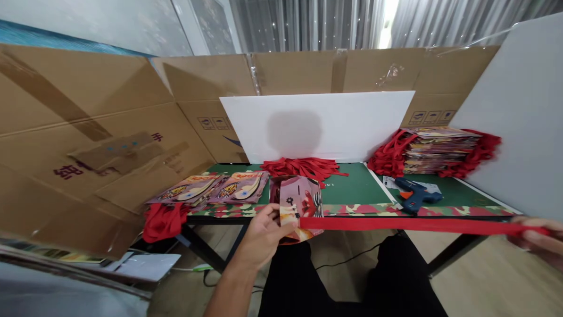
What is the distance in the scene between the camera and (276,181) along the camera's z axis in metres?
0.357

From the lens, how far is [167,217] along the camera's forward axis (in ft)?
1.869

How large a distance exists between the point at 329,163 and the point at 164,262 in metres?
1.006

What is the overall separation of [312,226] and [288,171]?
0.472 meters

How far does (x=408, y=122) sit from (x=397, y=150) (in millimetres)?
196

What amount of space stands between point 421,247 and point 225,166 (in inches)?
55.57

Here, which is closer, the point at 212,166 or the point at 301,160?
the point at 301,160

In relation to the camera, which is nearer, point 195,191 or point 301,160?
point 195,191

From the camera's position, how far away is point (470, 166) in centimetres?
47.1

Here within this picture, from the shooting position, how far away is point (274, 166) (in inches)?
30.64

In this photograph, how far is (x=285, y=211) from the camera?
29.1 centimetres

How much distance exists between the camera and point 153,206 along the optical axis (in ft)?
1.941

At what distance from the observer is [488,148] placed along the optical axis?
0.429 meters

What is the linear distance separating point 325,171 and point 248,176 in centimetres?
35.9

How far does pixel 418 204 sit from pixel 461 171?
347mm

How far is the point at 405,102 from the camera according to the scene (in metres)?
0.523

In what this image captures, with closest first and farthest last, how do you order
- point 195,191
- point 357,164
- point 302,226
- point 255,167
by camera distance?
point 302,226 < point 195,191 < point 357,164 < point 255,167

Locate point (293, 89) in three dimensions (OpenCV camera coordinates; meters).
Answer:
(0.049, -0.352, 0.587)

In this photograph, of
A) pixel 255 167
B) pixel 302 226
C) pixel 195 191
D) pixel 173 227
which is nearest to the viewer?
pixel 302 226

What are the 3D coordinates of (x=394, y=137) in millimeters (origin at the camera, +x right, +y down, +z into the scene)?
(498, -121, 588)

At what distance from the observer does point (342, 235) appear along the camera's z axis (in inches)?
38.79

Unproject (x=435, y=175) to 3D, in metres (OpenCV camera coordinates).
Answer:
(0.720, 0.108, 0.586)
